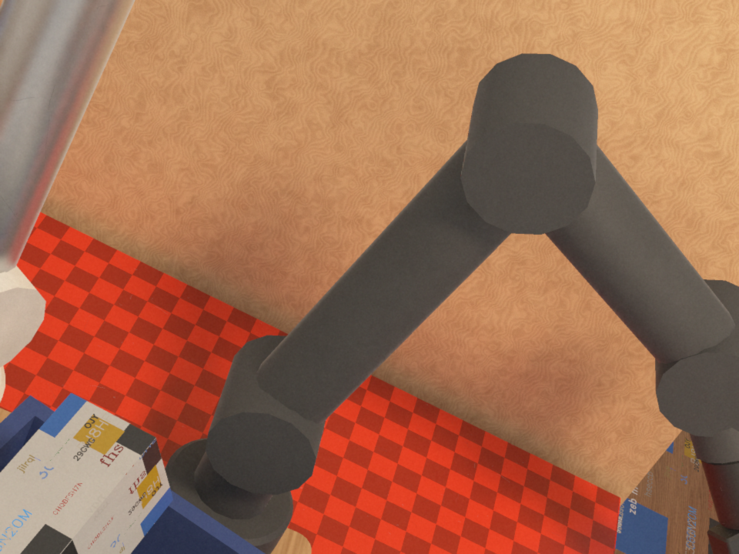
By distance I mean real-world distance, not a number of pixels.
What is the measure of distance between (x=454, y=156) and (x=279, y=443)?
246 mm

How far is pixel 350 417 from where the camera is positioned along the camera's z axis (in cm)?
128.0

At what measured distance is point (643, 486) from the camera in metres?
2.90

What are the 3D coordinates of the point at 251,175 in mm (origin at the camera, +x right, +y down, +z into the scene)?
(-101, -86, 1258)

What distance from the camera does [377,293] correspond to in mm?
951

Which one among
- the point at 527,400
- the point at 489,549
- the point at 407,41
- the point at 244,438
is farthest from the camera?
the point at 527,400

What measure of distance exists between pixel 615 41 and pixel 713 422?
11.66 inches

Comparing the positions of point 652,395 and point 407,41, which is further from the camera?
point 652,395

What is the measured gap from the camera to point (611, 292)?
96.7 centimetres

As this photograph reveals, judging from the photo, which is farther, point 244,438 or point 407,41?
point 407,41

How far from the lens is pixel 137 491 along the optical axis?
0.90 m

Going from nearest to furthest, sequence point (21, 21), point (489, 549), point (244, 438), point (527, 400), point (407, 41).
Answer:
1. point (21, 21)
2. point (244, 438)
3. point (407, 41)
4. point (489, 549)
5. point (527, 400)

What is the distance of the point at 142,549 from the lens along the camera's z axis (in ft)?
3.46

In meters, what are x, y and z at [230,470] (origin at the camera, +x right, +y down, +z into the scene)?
(-0.098, 0.137, 1.043)

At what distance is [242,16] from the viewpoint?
117.5 centimetres

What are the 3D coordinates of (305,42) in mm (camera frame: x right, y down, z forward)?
(-51, -187, 1176)

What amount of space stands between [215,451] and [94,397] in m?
0.18

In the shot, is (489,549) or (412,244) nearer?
(412,244)

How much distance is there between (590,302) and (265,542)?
1.173ft

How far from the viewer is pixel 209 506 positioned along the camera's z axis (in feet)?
3.58

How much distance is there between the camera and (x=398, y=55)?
45.84 inches

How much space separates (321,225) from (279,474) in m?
0.30

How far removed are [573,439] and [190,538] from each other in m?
0.44
